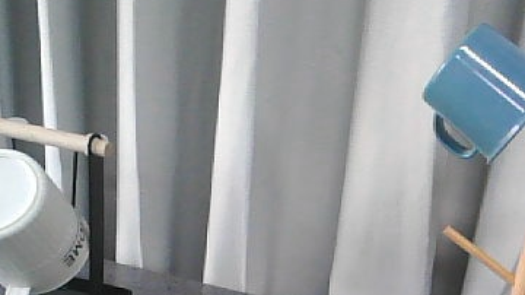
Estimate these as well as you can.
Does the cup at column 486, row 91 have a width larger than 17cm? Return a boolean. False
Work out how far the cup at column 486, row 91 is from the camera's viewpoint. 475mm.
